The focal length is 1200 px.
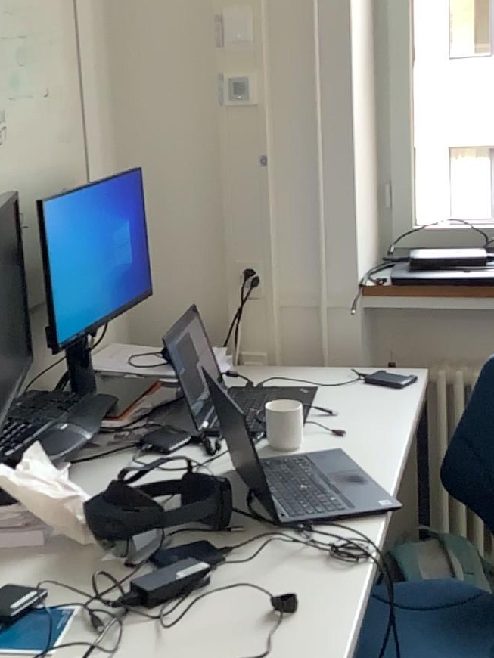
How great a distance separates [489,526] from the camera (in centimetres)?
266

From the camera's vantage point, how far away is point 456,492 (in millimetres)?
2680

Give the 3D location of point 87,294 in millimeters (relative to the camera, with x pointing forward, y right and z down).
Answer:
(3062, -408, -89)

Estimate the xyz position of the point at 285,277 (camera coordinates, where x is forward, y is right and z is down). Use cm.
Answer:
(319, 10, -14)

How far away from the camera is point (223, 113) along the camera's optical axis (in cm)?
316

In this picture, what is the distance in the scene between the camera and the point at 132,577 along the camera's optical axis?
1946 millimetres

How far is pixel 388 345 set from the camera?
3353 millimetres

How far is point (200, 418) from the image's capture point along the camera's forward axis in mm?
2740

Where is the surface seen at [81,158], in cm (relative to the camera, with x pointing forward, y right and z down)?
(306, -42, -44)

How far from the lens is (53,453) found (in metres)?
2.42

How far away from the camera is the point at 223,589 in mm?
1914

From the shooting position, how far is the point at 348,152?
10.3 ft
